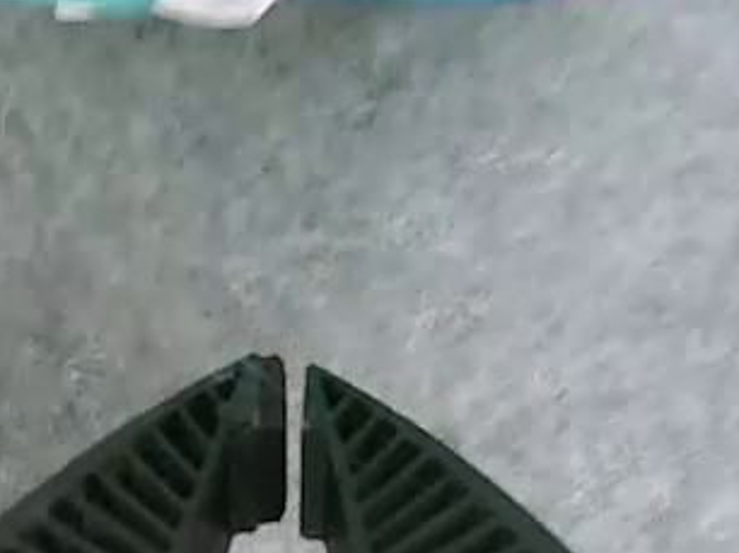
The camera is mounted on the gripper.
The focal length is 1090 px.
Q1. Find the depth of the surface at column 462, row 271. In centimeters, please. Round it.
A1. 28 cm

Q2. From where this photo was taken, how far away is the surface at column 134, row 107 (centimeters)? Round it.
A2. 26 cm

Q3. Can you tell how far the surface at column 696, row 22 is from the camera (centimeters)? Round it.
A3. 29 cm

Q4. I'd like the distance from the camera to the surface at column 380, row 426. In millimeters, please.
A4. 121 mm

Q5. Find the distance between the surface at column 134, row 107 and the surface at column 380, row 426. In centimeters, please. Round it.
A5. 16 cm

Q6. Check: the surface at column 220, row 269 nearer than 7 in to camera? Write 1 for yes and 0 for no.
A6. 0

